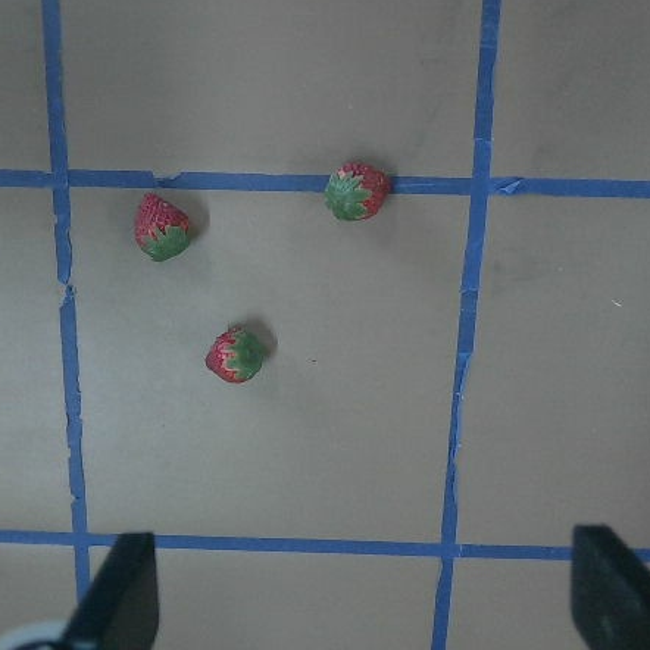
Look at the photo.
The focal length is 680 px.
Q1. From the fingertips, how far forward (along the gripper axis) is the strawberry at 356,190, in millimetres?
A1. about 214 millimeters

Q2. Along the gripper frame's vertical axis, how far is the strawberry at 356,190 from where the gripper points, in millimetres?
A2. 94 millimeters up

